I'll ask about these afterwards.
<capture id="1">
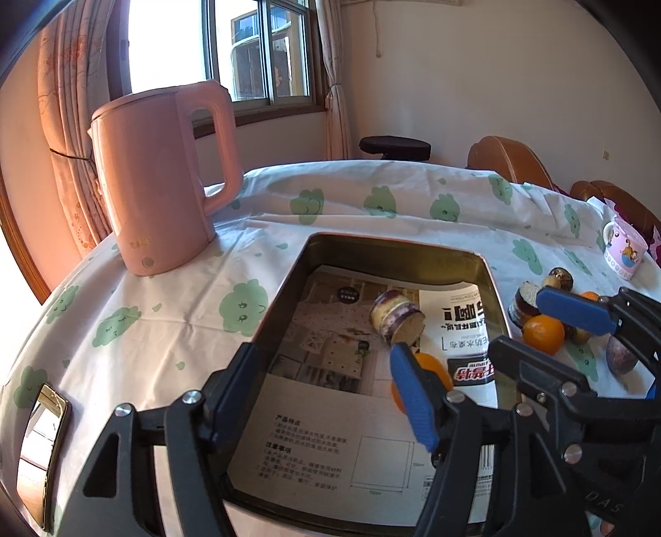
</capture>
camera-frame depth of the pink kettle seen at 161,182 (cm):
21.8
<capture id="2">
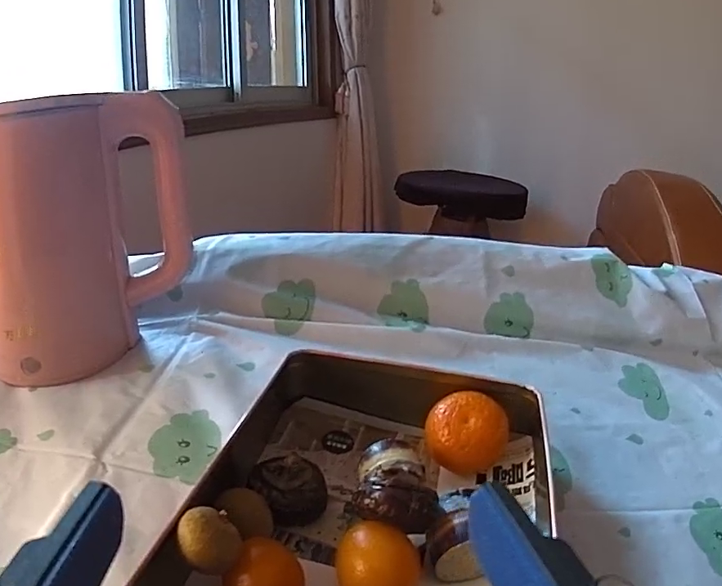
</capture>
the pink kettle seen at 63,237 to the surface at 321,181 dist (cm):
205.6
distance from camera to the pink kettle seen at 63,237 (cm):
30.6
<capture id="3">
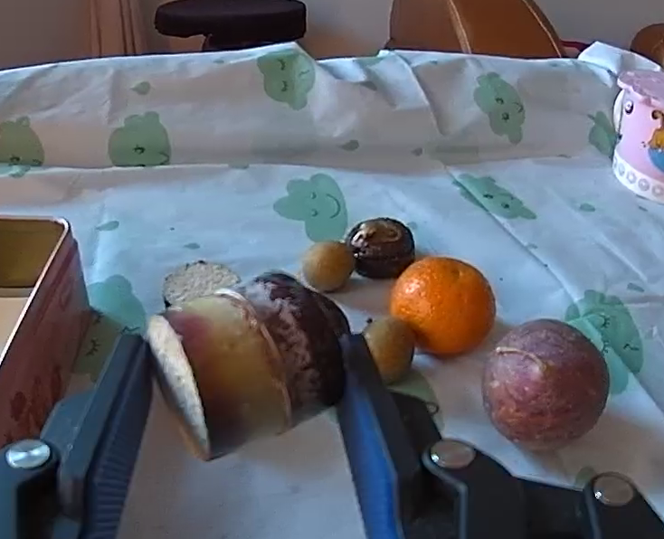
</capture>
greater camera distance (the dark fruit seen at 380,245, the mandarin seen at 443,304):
dark fruit
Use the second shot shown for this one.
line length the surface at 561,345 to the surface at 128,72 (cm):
138.1
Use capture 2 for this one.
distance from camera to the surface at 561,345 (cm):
40.0
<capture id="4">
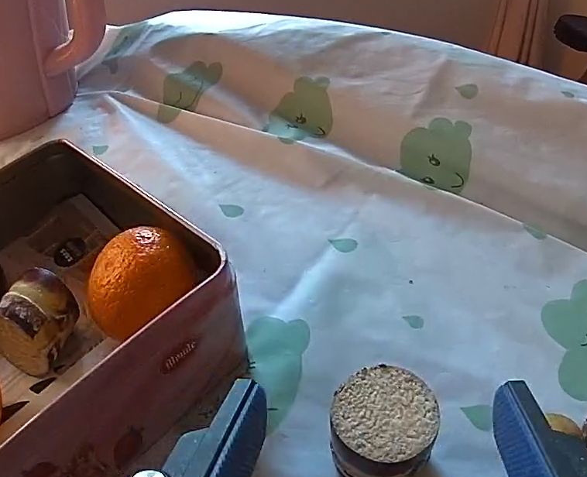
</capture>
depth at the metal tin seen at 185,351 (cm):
14.9
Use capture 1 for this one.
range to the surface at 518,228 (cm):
29.0
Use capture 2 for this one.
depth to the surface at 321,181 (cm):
230.4
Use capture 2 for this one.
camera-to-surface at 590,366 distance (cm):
37.7
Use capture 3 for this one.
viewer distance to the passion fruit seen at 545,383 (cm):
17.9
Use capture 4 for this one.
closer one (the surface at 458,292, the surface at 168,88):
surface at 458,292
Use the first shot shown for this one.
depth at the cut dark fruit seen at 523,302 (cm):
16.4
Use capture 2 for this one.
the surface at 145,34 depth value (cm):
124.2
